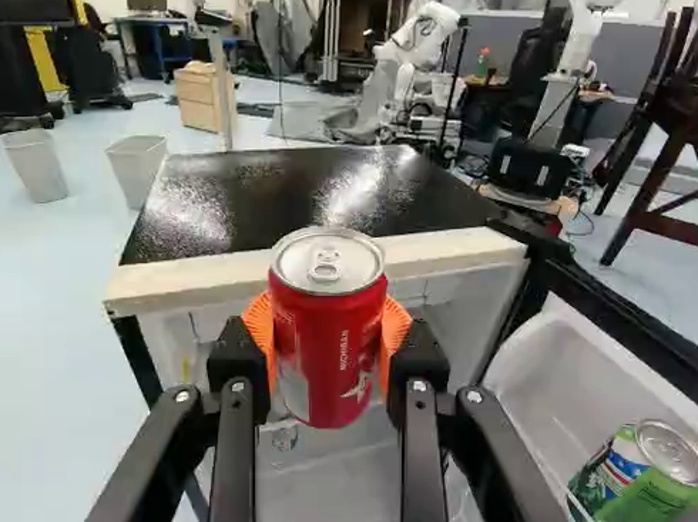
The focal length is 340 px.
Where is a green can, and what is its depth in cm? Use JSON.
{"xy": [651, 474], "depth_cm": 24.0}
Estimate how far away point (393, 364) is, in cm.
13.8
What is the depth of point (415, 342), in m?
0.150
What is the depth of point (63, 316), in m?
1.324
